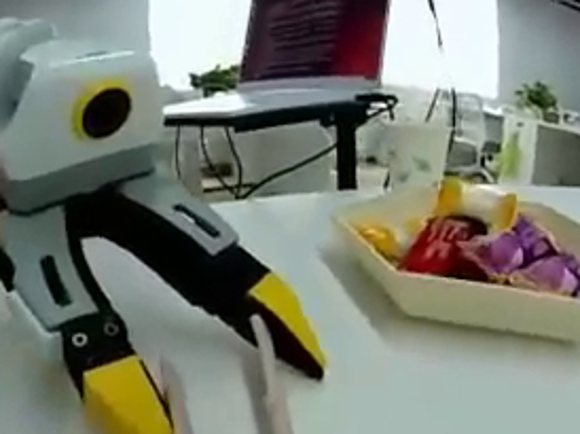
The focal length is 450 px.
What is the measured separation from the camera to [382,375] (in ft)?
0.604

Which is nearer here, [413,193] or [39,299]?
[39,299]

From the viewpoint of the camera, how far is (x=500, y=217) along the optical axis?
0.316m

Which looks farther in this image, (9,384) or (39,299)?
(9,384)

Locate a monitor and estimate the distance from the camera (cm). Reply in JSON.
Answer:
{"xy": [322, 20], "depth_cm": 67.6}

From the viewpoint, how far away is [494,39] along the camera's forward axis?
4775 mm

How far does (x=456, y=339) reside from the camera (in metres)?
0.211

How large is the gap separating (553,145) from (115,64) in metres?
3.934

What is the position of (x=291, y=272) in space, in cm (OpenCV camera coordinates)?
(0.1, 3.6, 29.4)

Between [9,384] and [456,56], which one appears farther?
[456,56]

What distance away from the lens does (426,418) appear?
15.7 cm

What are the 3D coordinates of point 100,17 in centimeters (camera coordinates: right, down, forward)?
(-174.7, -203.5, 377.5)

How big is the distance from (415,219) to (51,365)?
0.279 meters

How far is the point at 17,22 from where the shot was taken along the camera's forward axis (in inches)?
6.01

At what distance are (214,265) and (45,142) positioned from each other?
89 mm

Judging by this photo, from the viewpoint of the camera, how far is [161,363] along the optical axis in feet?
0.641

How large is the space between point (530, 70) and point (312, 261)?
5.730 metres

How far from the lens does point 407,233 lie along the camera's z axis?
0.291 metres
